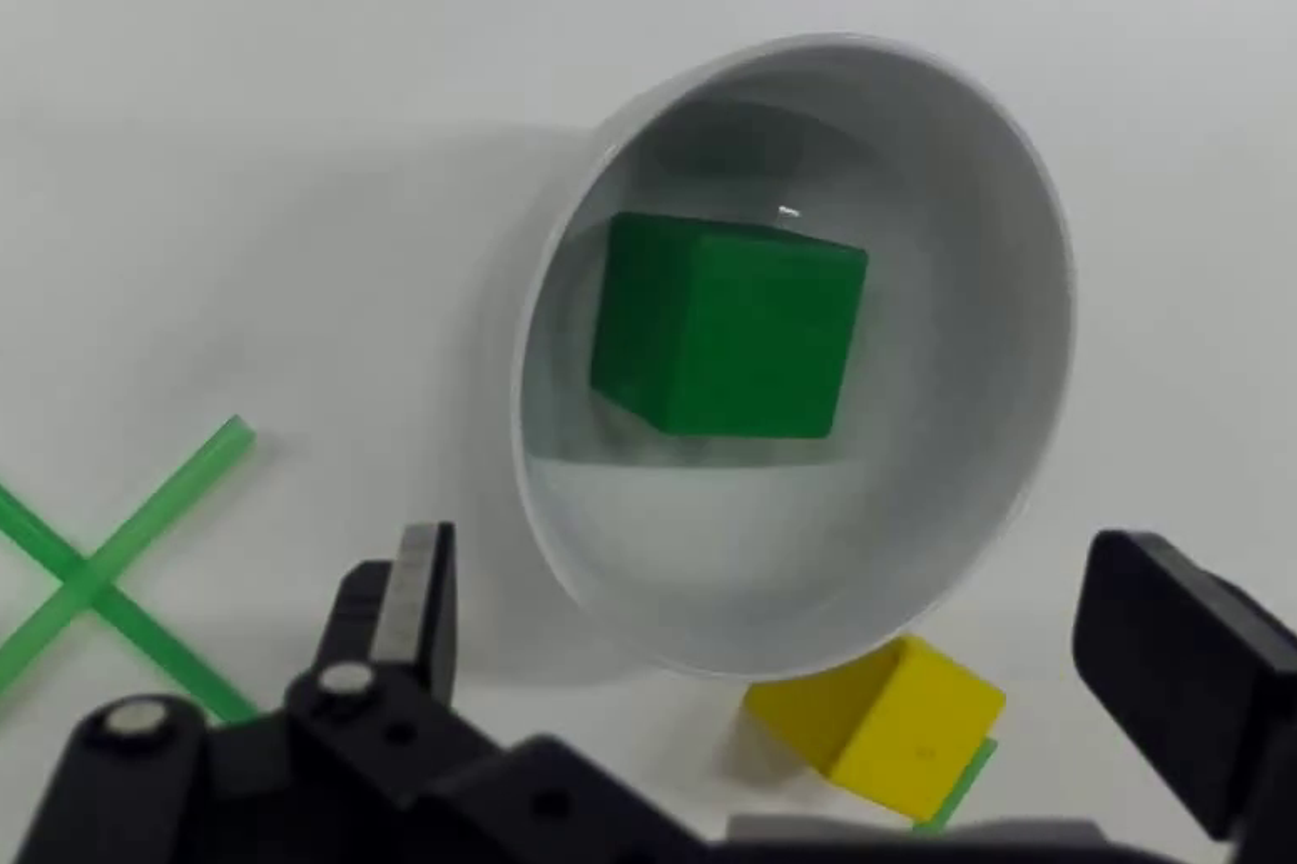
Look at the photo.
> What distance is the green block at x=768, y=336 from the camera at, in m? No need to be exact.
0.29
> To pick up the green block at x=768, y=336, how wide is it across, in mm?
69
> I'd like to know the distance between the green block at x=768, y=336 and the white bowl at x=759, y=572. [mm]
90
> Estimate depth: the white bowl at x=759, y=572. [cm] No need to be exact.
35
